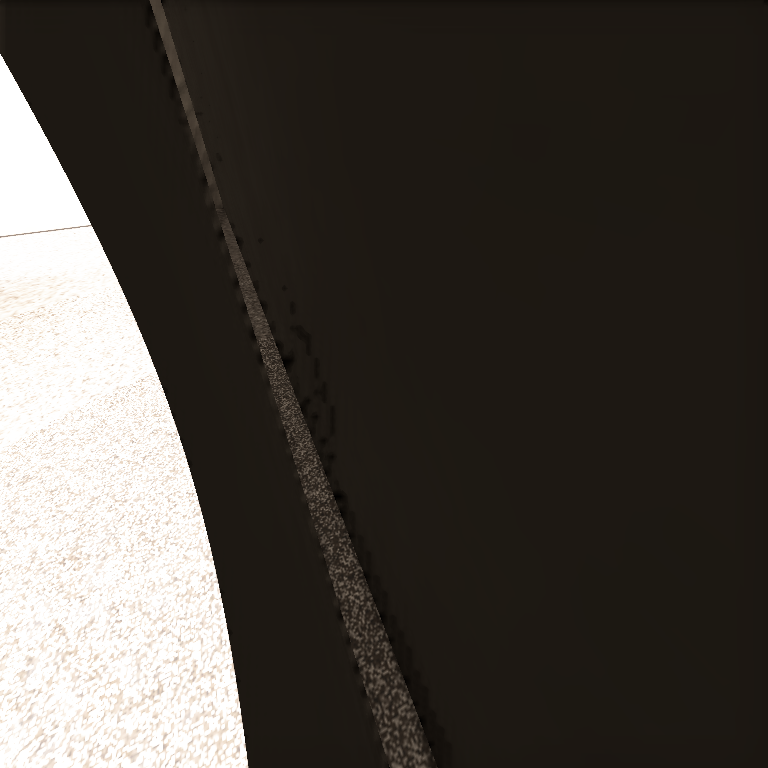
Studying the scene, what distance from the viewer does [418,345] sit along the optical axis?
0.13m

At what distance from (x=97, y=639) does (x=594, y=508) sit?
2.770 feet

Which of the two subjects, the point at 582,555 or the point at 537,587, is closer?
the point at 582,555

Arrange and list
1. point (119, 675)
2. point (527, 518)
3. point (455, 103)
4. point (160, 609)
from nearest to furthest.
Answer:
point (455, 103)
point (527, 518)
point (119, 675)
point (160, 609)

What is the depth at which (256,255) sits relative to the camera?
814 mm

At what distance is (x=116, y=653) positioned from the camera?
22.19 inches

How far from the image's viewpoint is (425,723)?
0.45 m

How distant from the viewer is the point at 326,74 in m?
0.13

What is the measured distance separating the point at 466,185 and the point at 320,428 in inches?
21.56

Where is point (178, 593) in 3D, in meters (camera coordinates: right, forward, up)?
(-0.383, 0.629, -0.390)

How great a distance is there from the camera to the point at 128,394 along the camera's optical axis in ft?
3.45

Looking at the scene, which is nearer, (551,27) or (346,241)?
(551,27)

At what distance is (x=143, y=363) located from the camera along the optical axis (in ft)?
3.84

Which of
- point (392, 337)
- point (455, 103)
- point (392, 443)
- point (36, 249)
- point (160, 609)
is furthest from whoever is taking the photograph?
point (36, 249)

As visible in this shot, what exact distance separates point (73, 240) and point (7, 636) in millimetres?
2503

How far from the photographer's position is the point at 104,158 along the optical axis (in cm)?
1.9

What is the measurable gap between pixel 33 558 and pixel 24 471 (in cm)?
28.1

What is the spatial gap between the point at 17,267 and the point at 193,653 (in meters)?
2.40

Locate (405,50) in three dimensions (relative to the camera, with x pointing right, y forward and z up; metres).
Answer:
(0.005, 0.085, 0.084)

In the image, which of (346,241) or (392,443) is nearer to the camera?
(346,241)

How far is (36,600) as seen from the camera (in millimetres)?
625

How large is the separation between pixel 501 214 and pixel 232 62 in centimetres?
41.4

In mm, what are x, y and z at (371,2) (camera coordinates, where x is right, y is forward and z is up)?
(-3, 93, 105)
